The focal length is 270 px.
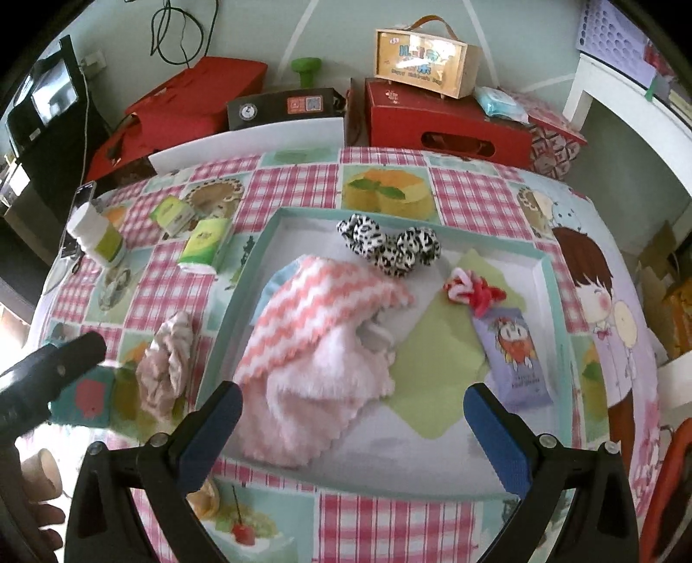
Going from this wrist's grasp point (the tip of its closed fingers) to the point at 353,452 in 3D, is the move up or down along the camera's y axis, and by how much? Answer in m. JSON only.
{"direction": "down", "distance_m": 0.071}

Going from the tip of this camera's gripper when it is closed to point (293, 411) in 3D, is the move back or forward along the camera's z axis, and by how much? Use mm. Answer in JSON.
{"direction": "forward", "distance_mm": 38}

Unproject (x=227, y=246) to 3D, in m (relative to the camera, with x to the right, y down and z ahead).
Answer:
(-0.136, -0.064, 0.266)

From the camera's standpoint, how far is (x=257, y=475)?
0.167 meters

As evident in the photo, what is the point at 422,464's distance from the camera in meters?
0.167

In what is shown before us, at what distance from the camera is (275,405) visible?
0.547 feet

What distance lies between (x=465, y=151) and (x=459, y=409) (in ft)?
1.456

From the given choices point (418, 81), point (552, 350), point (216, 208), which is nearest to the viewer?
point (552, 350)

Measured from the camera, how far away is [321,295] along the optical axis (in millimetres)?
177

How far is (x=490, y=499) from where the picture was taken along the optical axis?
0.148 meters

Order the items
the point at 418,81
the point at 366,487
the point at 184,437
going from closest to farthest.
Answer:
the point at 184,437, the point at 366,487, the point at 418,81

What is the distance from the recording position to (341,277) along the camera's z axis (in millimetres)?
183

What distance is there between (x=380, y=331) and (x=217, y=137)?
0.434 m

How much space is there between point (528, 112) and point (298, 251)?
0.562 meters

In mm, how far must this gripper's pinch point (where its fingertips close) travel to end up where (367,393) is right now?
36

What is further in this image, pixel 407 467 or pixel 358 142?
pixel 358 142

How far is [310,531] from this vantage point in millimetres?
144

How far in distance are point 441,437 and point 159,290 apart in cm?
31.9

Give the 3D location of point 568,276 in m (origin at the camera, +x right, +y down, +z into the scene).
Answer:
(0.266, -0.035, 0.242)

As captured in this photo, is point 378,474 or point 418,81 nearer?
point 378,474

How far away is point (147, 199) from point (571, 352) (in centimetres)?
62.8

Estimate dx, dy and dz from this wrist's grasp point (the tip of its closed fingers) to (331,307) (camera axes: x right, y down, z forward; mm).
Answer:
(-13, -35, 45)

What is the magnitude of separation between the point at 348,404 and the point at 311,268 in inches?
3.99

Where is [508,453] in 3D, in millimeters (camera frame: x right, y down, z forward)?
(50, 47, 64)

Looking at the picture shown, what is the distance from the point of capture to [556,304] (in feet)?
0.658

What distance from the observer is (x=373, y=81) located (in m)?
0.442

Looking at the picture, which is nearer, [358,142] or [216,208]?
[216,208]
